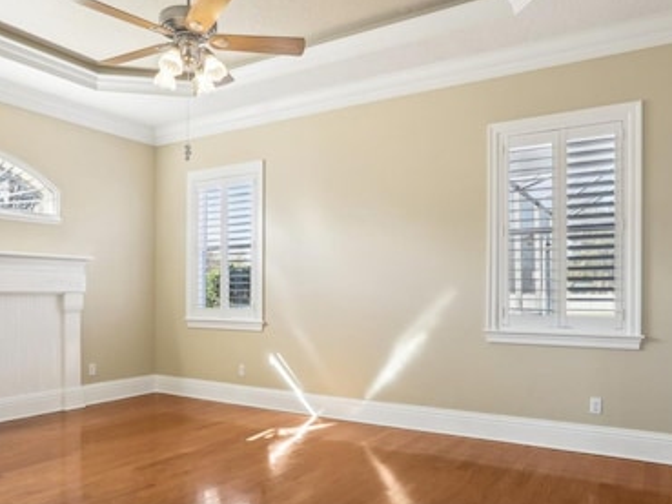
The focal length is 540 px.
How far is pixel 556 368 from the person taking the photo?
407 centimetres

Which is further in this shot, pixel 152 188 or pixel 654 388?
pixel 152 188

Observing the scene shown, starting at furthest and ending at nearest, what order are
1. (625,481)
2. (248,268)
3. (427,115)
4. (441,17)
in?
(248,268) → (427,115) → (441,17) → (625,481)

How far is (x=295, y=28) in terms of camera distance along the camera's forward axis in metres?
4.28

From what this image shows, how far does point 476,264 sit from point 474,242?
0.18 m

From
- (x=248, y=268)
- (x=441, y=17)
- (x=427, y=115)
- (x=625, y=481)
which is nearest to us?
(x=625, y=481)

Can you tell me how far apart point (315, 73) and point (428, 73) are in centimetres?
97

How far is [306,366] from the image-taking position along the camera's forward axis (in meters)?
5.24

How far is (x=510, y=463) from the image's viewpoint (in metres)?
3.70

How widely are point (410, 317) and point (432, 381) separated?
1.87 ft

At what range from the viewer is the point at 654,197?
3.85 metres

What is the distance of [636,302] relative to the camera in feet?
12.6

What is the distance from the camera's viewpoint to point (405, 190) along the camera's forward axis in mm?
4817

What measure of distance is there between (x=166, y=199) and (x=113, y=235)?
76cm

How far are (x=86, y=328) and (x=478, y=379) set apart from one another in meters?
3.98

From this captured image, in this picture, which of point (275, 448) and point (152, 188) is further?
point (152, 188)

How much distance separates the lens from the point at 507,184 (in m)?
4.37

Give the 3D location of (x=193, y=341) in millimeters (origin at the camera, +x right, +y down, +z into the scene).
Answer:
(-1604, 1015, 6023)

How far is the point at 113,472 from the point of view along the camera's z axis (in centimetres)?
345

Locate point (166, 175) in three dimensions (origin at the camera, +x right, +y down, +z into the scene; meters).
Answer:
(-2.00, -0.88, 6.41)

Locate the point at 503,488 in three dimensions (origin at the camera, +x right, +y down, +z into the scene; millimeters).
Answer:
(1007, 1430, 3215)

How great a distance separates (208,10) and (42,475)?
3.00 metres

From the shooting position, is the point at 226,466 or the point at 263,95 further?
the point at 263,95
